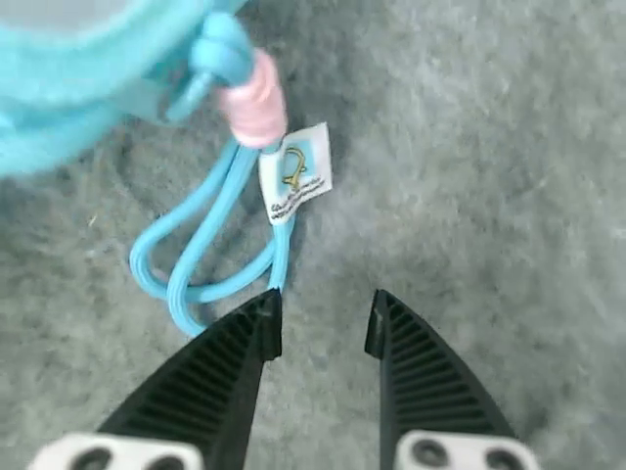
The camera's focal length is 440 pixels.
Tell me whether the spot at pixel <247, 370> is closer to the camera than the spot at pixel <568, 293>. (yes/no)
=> yes
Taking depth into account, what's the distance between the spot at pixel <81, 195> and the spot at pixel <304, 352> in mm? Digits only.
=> 102
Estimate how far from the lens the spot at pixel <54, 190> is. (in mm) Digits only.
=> 162
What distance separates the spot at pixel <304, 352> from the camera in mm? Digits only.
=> 173
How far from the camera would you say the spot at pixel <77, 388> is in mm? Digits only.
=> 163
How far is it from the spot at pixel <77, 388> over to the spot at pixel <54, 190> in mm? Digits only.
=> 73
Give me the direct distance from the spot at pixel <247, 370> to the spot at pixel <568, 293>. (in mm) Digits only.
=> 148
